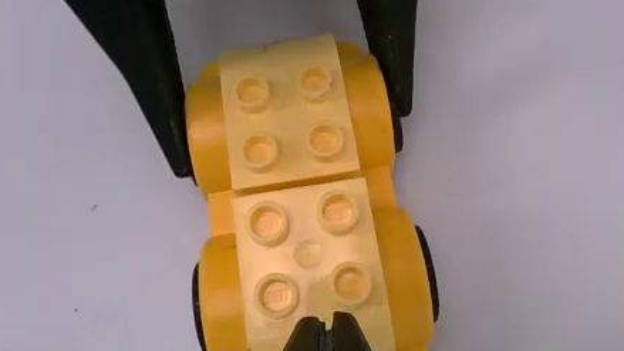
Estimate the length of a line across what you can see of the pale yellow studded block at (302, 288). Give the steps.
Real size: about 3.2 cm
Edge pixels: (243, 296), (382, 279)
Apparent size = sqrt((382 - 243)^2 + (296 - 279)^2) = 140 px
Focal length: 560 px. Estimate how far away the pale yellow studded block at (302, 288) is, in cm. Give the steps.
Depth = focal length * real size / apparent size = 560 * 3.2 / 140 = 12.8 cm
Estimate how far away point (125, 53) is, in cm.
13.2
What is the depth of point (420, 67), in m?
0.19
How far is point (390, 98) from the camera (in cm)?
15.3
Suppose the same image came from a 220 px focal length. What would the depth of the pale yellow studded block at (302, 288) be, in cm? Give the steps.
Depth = focal length * real size / apparent size = 220 * 3.2 / 140 = 5.0 cm
